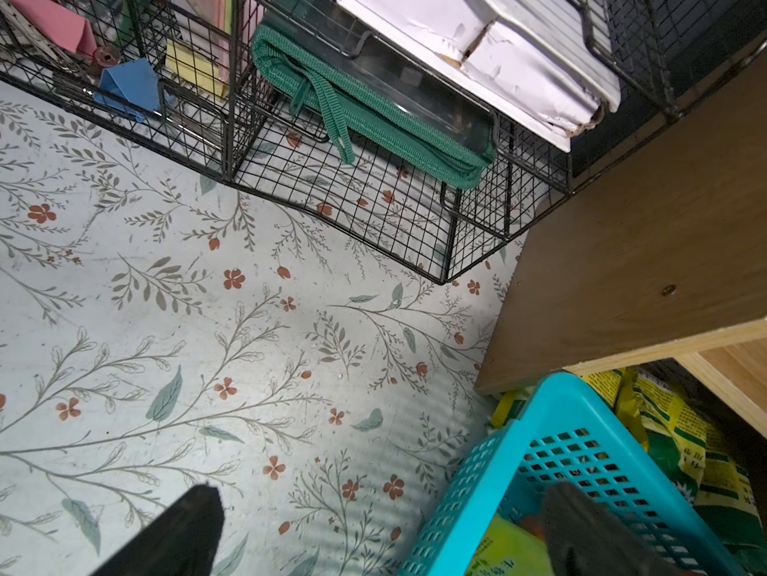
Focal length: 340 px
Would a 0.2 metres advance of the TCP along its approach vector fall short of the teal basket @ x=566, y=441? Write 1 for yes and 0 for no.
0
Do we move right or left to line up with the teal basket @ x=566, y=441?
right
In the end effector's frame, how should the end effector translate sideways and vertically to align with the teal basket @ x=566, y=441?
0.140 metres right, then 0.110 metres down
